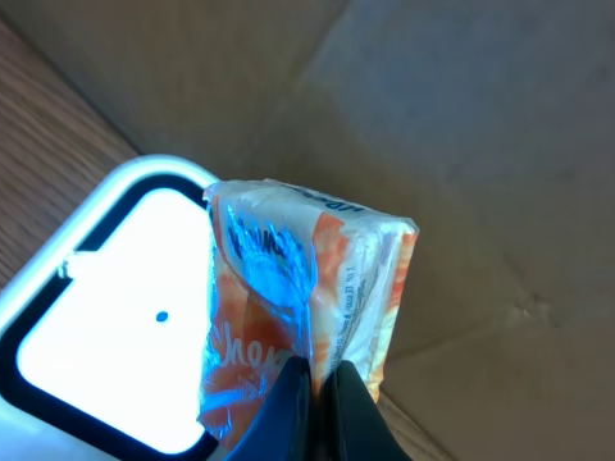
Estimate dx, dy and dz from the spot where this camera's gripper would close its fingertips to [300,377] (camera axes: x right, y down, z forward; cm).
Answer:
(-0.5, -0.5, -1.1)

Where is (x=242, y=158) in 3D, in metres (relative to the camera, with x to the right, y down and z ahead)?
(-0.034, -0.038, 0.222)

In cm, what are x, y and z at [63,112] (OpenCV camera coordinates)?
(-14.0, -6.8, 24.3)

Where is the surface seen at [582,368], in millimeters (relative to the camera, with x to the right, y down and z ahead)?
(125, 63, 182)

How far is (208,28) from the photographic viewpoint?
0.192 m

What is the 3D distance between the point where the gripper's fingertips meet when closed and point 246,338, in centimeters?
2.6

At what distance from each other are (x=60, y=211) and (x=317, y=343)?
0.602ft

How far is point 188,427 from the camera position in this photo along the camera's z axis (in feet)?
0.451

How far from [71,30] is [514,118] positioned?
0.796 feet

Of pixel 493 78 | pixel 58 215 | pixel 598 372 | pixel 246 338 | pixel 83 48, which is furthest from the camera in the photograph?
pixel 83 48

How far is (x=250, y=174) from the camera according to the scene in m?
0.226

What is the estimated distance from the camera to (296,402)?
7.3 centimetres

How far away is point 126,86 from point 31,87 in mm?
53

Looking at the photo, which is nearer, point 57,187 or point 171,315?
point 171,315

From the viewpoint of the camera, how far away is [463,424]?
0.244 metres

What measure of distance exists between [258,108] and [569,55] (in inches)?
5.10

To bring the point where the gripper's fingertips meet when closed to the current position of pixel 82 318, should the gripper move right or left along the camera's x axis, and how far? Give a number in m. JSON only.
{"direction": "left", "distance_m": 0.077}

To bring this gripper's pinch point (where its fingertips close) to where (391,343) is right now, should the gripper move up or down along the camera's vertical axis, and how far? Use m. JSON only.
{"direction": "down", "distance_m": 0.031}

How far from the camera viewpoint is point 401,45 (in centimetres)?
15.1

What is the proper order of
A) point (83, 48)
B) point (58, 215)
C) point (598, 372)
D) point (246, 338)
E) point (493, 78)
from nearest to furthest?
point (246, 338) < point (493, 78) < point (598, 372) < point (58, 215) < point (83, 48)

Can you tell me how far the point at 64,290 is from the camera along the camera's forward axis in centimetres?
13.8

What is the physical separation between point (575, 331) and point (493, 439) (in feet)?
0.333

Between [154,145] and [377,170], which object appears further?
[154,145]

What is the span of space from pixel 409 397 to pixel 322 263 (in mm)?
200

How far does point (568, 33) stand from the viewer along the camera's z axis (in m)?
0.123

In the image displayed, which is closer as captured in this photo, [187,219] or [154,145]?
[187,219]

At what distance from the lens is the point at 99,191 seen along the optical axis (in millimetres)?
153
